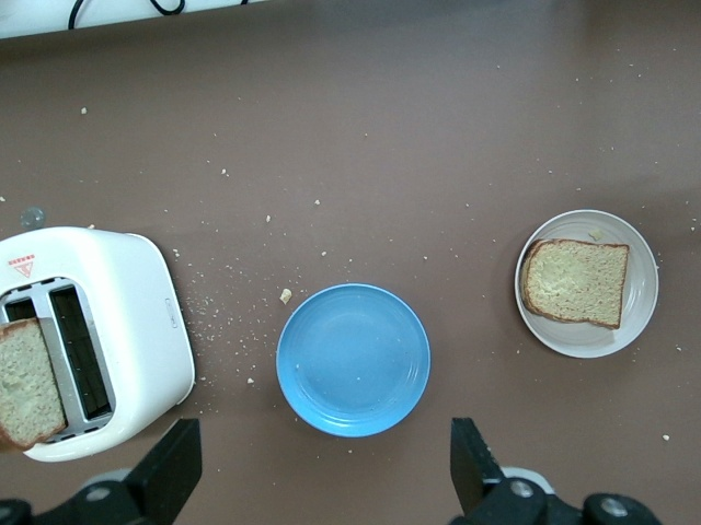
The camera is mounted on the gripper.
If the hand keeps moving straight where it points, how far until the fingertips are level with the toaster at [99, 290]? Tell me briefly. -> Approximately 24 cm.
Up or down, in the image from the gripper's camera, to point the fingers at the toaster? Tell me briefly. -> Up, toward the toaster.
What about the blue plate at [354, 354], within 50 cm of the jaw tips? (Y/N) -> Y.
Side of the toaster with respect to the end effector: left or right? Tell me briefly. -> Left, judging by the image.
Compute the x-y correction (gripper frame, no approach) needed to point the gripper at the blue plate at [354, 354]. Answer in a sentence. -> The gripper should go 1 cm right and 9 cm down.
